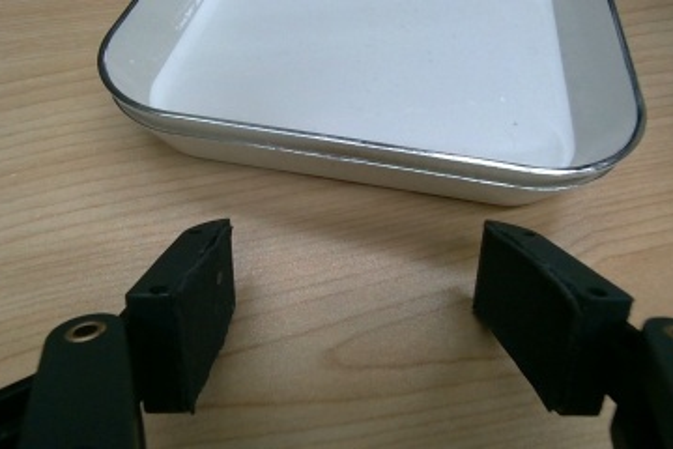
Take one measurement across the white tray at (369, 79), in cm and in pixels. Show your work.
Actual span ~ 14.4 cm
Opposite edges: (116, 102), (642, 102)
Apparent span = 642 - 116 = 526 px
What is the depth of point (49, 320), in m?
0.11
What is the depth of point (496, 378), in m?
0.10
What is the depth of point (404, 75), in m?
0.15
